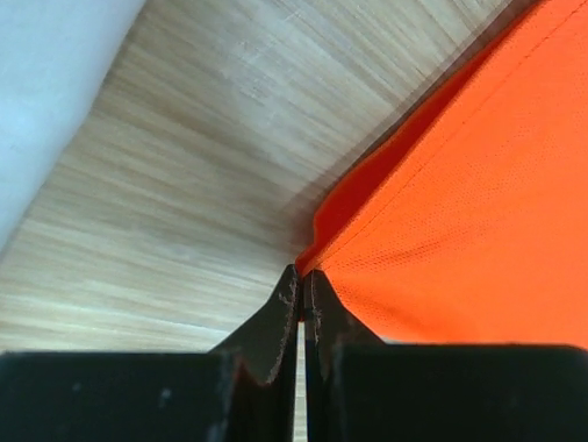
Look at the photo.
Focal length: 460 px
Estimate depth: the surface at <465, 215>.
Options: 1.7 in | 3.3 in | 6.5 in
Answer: 6.5 in
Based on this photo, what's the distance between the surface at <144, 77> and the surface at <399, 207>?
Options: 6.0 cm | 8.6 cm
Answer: 8.6 cm
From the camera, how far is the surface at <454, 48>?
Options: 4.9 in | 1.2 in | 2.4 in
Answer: 4.9 in
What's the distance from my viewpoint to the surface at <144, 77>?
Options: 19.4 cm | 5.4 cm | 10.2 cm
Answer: 10.2 cm
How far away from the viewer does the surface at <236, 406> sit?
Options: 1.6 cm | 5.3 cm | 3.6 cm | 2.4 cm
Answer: 3.6 cm
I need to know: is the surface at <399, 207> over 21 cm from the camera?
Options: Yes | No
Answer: No
